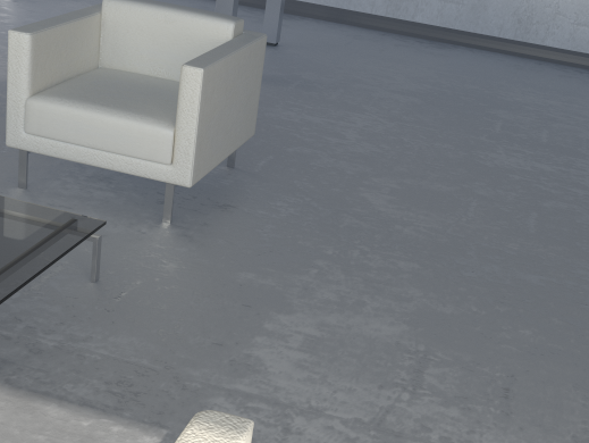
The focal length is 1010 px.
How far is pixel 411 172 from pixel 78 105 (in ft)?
5.60

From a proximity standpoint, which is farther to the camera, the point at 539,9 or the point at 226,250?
the point at 539,9

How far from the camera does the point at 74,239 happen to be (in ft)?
9.82

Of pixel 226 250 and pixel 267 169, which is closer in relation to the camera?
pixel 226 250

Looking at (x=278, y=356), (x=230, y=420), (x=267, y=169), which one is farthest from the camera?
(x=267, y=169)

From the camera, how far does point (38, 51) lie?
3690mm

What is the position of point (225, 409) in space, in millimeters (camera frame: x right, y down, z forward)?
(-180, 488, 2591)

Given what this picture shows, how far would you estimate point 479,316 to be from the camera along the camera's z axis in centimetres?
334

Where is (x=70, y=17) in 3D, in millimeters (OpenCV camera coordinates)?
(-875, -795, 3964)

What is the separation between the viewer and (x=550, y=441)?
2.67 metres

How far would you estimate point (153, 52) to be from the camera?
413 cm

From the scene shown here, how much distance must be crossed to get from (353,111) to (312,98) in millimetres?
286

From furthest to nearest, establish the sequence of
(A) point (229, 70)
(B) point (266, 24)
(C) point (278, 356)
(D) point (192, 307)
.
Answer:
(B) point (266, 24), (A) point (229, 70), (D) point (192, 307), (C) point (278, 356)

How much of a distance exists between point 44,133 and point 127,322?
41.5 inches

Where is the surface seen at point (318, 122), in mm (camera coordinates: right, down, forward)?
(123, -516, 5289)

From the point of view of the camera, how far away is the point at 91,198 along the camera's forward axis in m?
3.84

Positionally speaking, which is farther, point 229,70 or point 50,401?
point 229,70

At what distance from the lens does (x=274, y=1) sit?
6800 mm

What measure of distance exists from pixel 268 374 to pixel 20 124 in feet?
5.07

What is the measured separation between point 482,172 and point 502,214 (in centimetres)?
57

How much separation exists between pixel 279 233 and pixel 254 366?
40.2 inches

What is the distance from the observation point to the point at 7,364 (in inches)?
104

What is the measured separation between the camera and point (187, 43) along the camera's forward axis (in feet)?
13.4
